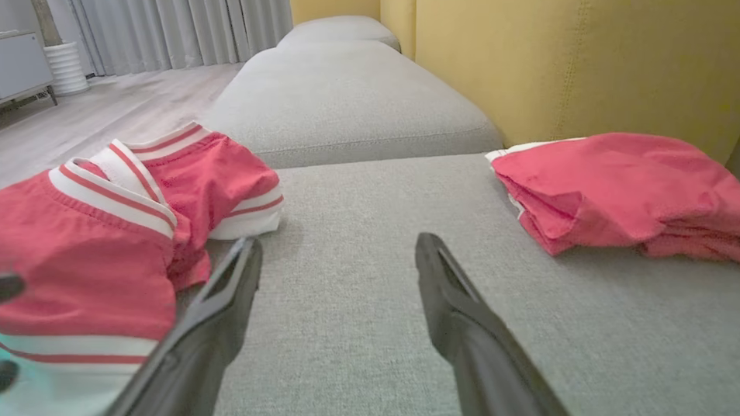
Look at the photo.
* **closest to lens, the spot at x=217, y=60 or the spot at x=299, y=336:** The spot at x=299, y=336
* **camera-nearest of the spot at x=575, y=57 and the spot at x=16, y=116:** The spot at x=575, y=57
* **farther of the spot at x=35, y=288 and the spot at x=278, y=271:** The spot at x=278, y=271
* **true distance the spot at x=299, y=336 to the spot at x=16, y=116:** 124.6 inches
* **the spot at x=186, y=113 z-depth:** 81.1 inches
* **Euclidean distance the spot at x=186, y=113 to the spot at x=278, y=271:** 83.6 inches
